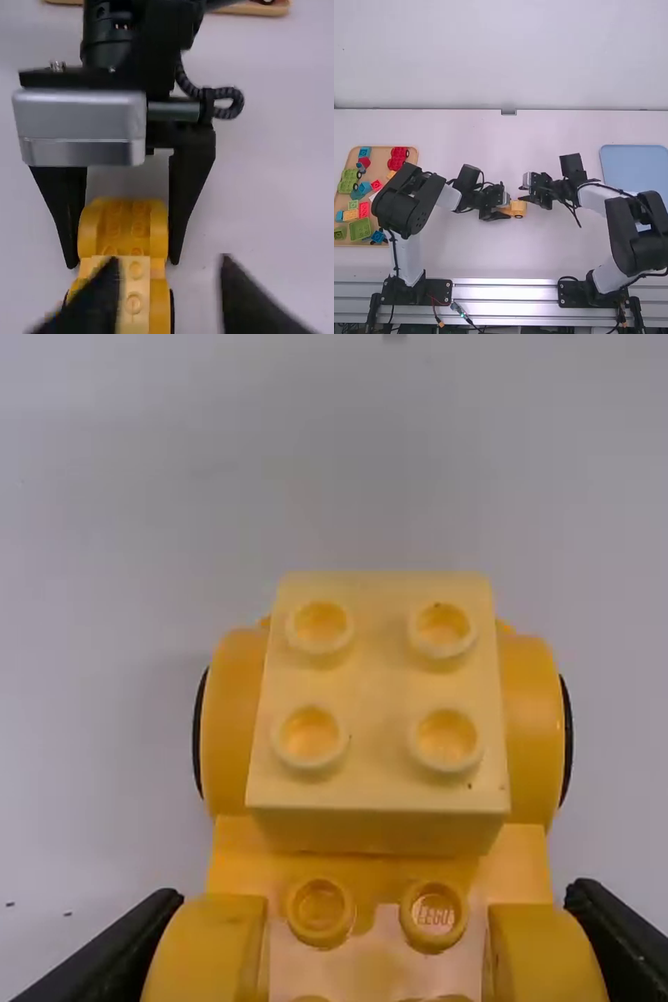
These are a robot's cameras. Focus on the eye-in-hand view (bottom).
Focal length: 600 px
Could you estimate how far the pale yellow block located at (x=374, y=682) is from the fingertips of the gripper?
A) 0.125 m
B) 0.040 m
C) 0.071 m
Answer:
B
